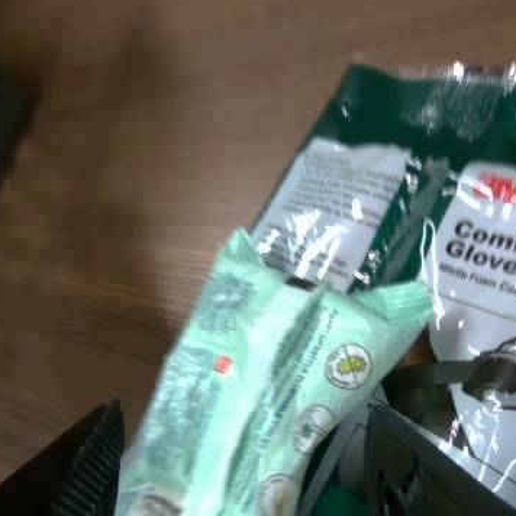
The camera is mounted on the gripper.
Q1. Would shifting the pack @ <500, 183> to the left, in the camera's view, reduce its clearance from the pale green packet @ <284, 354>?
A1. yes

Q2. Leave the rightmost of the two items and take the other. Which one gets taken, the pack or the pale green packet @ <284, 354>?
A2. the pale green packet

Q3. If rows were numbered upward starting from the bottom edge, which of the pack or the pale green packet @ <284, 354> would be in a higher-numbered row?
A3. the pack

